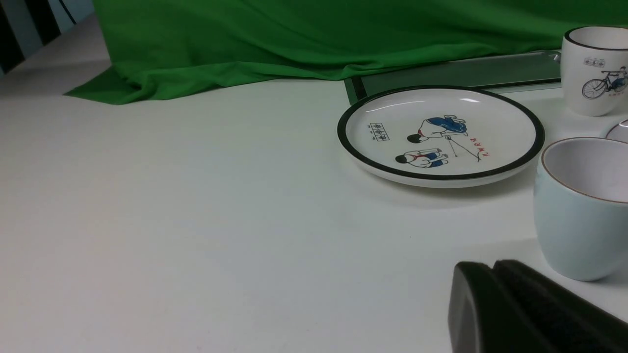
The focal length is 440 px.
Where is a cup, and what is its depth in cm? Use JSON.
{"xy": [579, 206], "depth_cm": 25.0}
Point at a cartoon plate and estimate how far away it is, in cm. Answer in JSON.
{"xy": [442, 135], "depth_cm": 44.3}
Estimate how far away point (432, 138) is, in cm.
44.1
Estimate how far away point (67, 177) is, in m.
0.450
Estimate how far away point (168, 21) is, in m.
0.587
